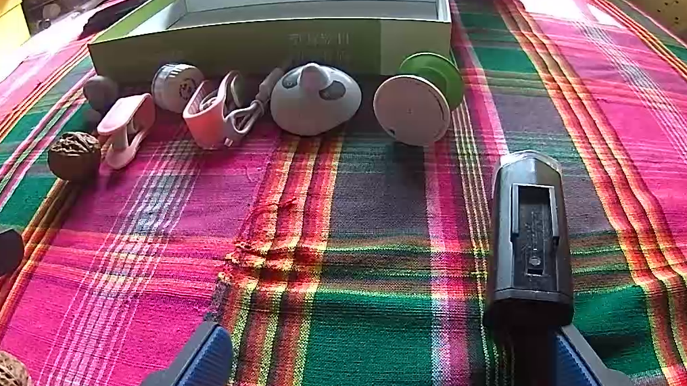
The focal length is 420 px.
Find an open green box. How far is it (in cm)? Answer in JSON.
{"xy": [276, 34], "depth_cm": 21.0}
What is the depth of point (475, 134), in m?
0.19
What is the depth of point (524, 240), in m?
0.12
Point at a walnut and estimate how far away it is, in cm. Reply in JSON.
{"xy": [74, 156], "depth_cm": 15.7}
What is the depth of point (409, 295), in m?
0.13
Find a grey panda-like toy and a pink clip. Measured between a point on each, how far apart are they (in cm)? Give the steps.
Grey panda-like toy: pixel (314, 99), depth ≈ 18.4 cm
Pink clip: pixel (124, 128), depth ≈ 17.3 cm
Offset across the image ≈ 9.5 cm
Depth offset = 18.4 - 17.3 = 1.1 cm
Distance = √(offset across the image² + depth offset²) = √(9.5² + 1.1²) = 9.6 cm
